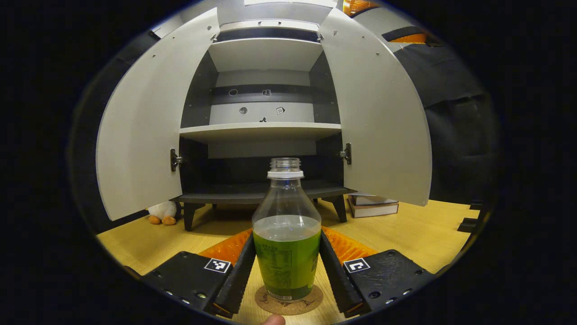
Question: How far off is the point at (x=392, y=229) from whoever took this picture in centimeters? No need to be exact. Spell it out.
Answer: thirty-two centimetres

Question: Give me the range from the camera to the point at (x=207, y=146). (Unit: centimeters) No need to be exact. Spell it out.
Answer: fifty-three centimetres

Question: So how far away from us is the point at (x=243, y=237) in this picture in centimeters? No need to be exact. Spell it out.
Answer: twelve centimetres

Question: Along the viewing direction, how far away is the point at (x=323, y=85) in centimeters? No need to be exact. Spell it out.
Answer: forty-eight centimetres

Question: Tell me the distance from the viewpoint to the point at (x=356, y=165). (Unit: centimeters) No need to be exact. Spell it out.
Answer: thirty-five centimetres

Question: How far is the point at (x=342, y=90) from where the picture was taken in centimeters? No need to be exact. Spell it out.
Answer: thirty-six centimetres

